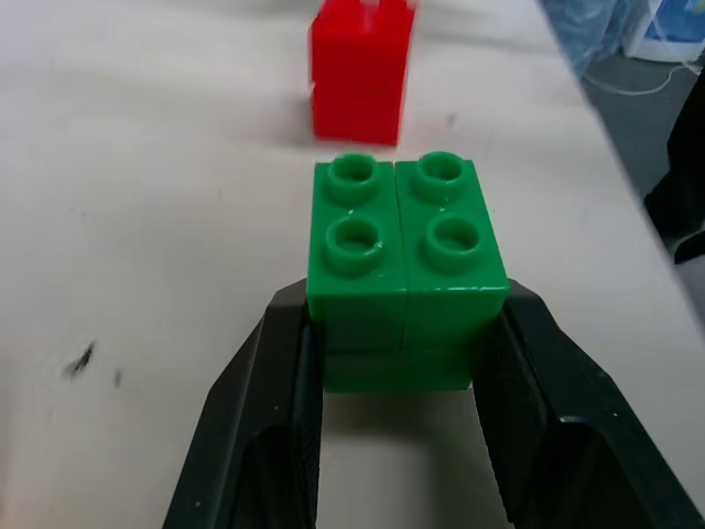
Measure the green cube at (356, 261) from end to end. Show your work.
Actual size: about 3.8 cm
Edges: (356, 154), (356, 351)
Size in pixels = 351 - 154 = 197 px
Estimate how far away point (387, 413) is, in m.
0.087
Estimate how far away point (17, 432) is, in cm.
9.1
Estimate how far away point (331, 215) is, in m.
0.082
